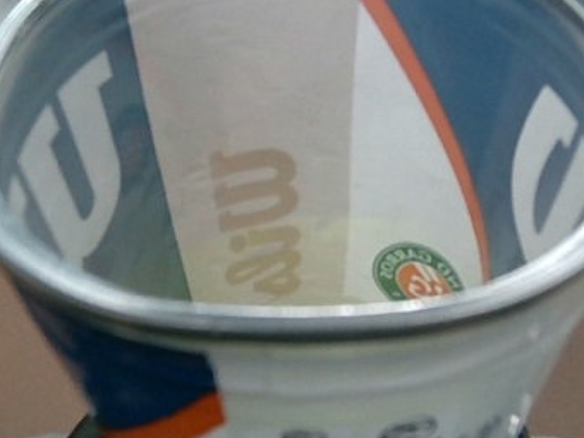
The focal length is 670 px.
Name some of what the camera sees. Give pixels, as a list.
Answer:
- upright clear ball can (313, 176)

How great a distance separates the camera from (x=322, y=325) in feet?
0.214

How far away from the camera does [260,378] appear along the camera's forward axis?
0.232ft

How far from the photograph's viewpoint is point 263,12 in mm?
131

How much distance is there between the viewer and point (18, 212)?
0.099m

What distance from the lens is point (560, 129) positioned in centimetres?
11.2

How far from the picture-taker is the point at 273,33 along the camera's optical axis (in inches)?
5.25

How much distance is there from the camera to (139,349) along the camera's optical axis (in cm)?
7.0

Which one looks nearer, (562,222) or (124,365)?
(124,365)

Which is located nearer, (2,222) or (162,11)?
(2,222)

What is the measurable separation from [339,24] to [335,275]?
6.7 cm

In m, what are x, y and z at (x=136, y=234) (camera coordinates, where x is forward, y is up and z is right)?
(0.140, -0.003, -0.032)

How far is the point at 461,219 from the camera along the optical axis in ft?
0.475

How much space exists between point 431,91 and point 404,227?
0.119 ft

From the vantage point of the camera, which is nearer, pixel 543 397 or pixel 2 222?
pixel 2 222

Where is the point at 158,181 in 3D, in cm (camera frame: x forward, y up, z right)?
(14.2, 0.8, -2.7)

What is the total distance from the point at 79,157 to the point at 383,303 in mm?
86

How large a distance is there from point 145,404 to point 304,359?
22 mm
